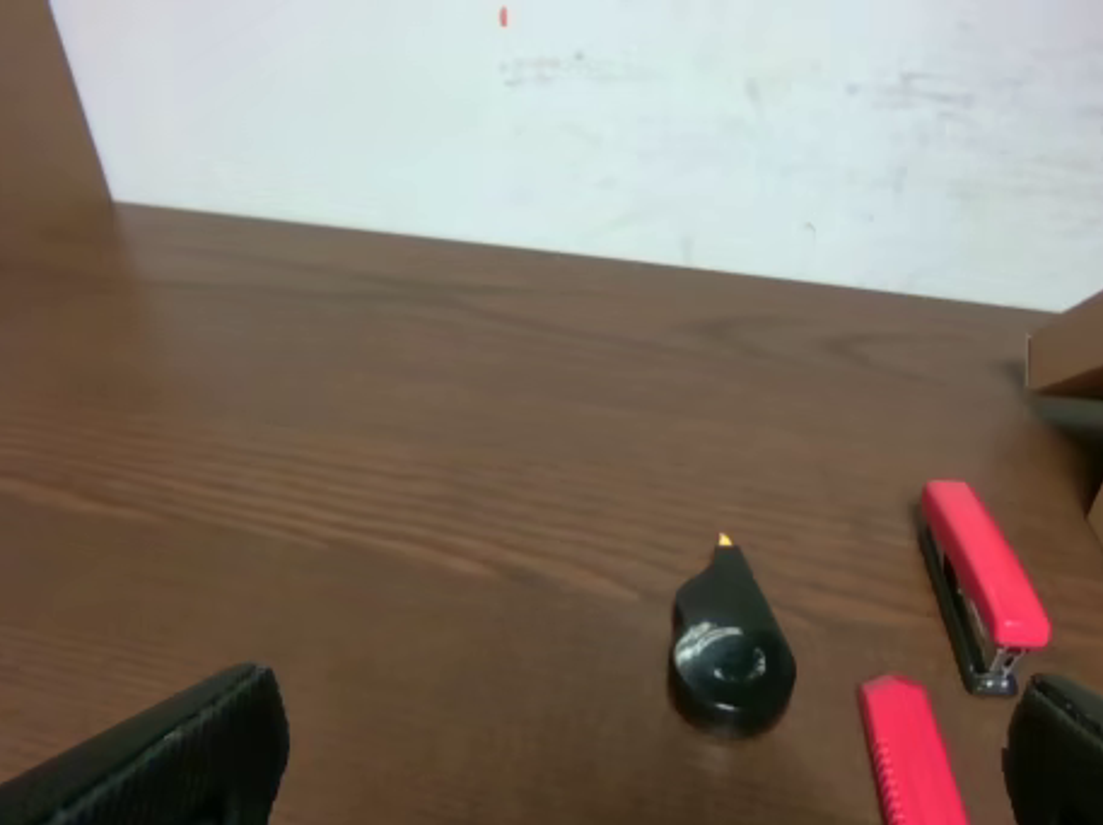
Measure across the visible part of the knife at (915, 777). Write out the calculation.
True size ≈ 2.5 cm
Edges: (876, 790), (949, 766)
Size in pixels = √((949 - 876)² + (790 - 766)²) = 77 px
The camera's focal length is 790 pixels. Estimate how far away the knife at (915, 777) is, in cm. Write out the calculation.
Distance from the camera = focal length · true size / size in pixels = 790 · 2.5 / 77 = 25.6 cm
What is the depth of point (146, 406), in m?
0.42
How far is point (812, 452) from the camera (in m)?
0.42
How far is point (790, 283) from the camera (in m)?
0.60
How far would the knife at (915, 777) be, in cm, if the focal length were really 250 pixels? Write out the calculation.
Distance from the camera = focal length · true size / size in pixels = 250 · 2.5 / 77 = 8.1 cm
